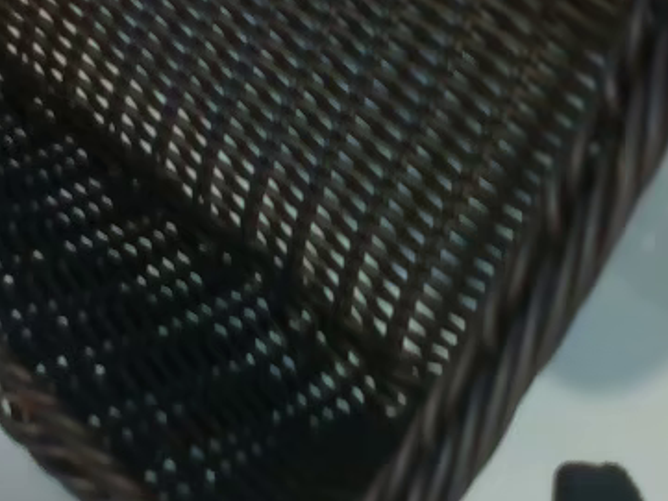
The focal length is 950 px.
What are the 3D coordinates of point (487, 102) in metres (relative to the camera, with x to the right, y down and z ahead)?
(0.051, -0.049, 0.314)

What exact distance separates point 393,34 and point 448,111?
0.036 metres

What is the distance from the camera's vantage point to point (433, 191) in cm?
32.0

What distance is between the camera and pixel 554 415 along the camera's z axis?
14.21 inches

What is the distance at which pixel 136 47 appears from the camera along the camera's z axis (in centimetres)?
38.7

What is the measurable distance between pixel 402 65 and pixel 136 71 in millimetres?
119

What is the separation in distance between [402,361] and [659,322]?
104mm

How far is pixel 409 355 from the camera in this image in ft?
1.054

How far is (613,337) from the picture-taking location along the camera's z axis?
14.08 inches

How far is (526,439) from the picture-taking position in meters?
0.363

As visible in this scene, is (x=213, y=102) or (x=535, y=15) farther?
(x=213, y=102)

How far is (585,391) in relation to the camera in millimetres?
358

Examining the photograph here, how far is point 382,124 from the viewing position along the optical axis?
1.084 feet

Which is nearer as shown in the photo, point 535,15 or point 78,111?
point 535,15

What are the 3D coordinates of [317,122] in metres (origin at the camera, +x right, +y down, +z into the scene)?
(-0.006, -0.046, 0.343)

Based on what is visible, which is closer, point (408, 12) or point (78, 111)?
point (408, 12)

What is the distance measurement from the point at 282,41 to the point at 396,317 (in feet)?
0.366

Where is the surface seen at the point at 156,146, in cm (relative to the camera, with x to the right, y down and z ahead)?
(-7.0, -4.1, 38.2)

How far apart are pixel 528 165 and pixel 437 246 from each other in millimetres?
41

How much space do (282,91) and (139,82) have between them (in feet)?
0.225

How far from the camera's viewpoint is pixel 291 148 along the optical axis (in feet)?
1.143
